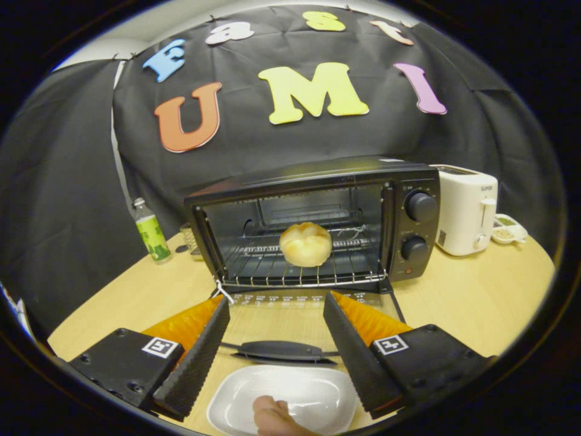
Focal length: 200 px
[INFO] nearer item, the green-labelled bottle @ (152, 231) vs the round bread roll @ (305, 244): The round bread roll
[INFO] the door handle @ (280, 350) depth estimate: 15.2 centimetres
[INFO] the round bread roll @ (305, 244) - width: 6.3 centimetres
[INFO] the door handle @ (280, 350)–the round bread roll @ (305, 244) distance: 13.4 centimetres
